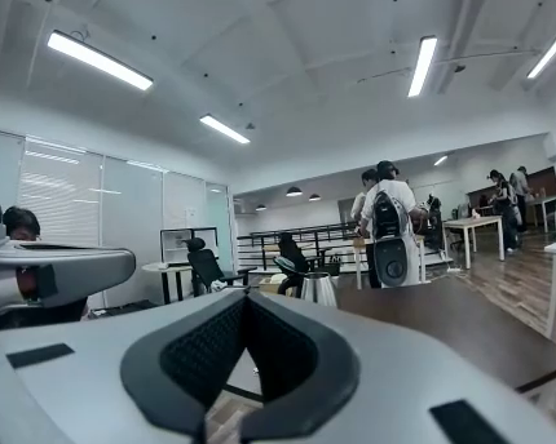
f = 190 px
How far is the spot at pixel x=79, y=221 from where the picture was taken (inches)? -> 71.0 in
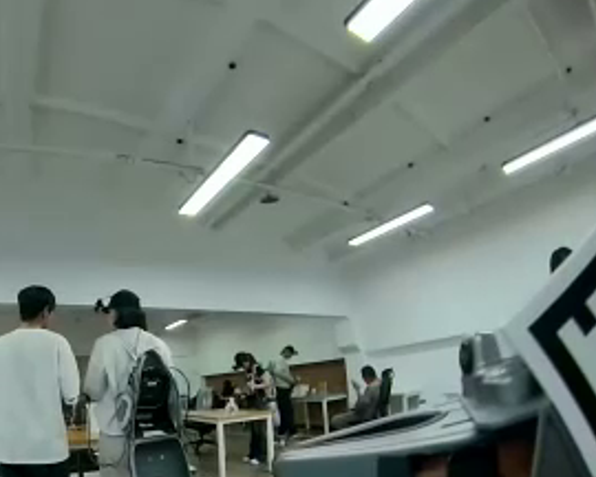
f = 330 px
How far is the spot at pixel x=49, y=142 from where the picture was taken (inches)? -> 114.9 in
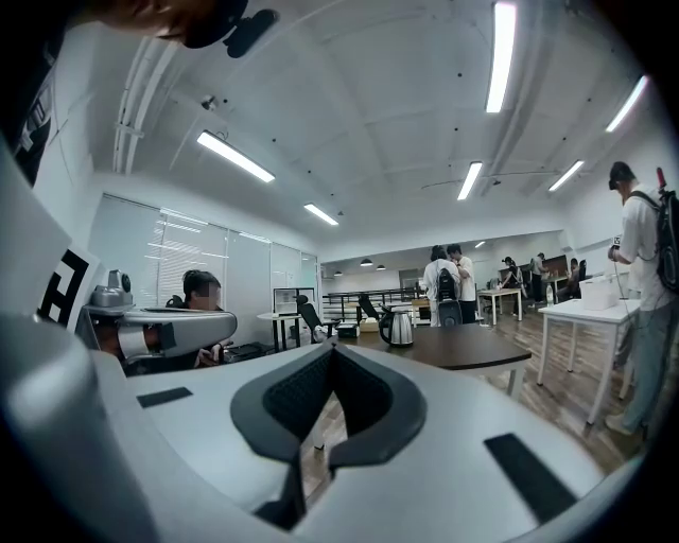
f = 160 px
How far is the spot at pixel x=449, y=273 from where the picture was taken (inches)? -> 81.9 in
